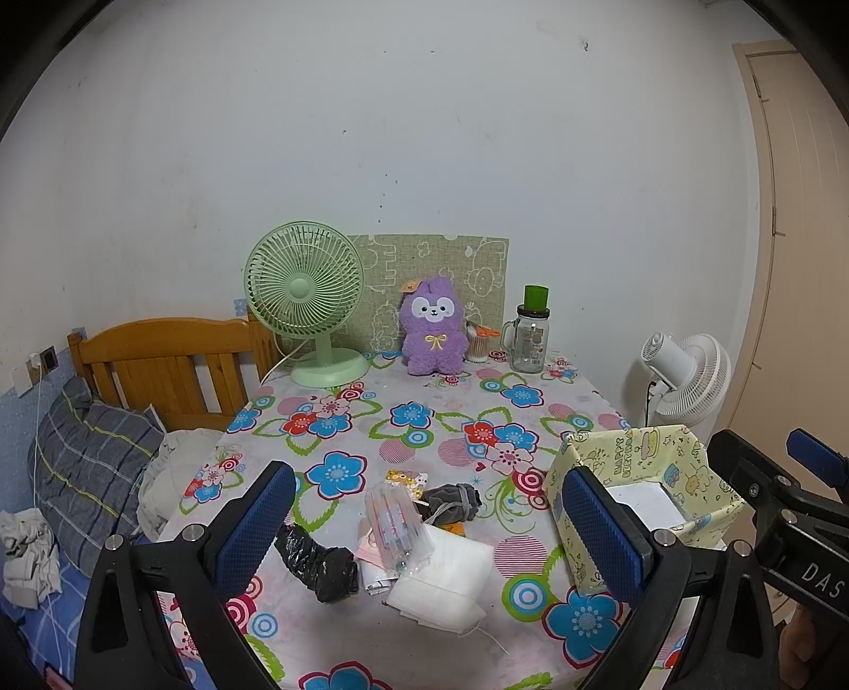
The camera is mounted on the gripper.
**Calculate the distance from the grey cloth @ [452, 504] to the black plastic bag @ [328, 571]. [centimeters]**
They're about 14.7 cm apart.

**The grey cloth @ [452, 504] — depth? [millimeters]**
Approximately 327 mm.

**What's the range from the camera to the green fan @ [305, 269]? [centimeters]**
It's about 50.2 cm away.

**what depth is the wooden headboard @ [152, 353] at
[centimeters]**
Estimated at 72.2 cm.

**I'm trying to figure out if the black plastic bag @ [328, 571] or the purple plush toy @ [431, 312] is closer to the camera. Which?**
Looks like the black plastic bag.

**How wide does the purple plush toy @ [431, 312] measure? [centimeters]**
Something like 12.9 cm.

